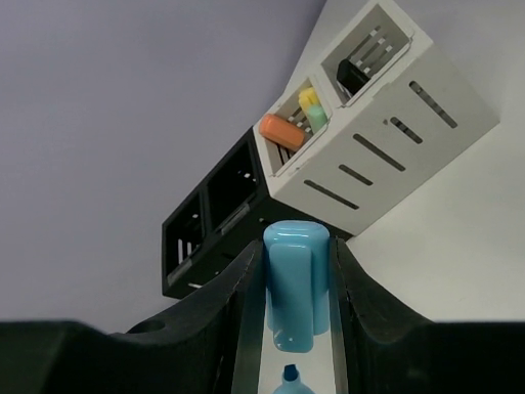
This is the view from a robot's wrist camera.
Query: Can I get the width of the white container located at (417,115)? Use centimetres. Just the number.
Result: 18.5
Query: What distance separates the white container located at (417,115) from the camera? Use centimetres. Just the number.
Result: 34.7
